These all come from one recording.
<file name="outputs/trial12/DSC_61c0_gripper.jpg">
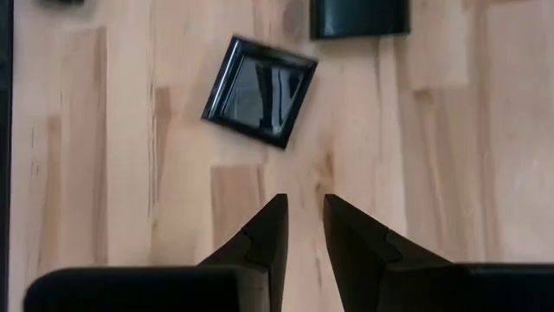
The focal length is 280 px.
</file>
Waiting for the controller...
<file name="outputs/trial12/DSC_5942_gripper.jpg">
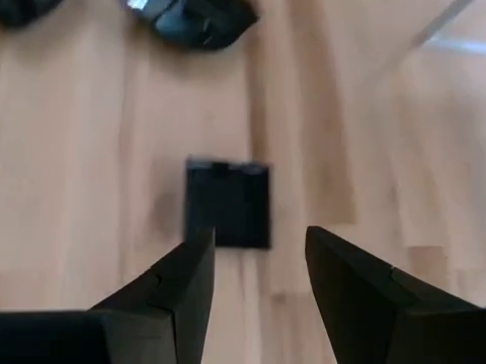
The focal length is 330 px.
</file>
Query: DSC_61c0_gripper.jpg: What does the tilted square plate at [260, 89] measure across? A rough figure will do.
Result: 0.06 metres
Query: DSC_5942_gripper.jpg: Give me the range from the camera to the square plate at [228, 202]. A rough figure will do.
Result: 0.23 metres
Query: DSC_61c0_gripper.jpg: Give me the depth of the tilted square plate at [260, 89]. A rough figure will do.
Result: 0.19 metres
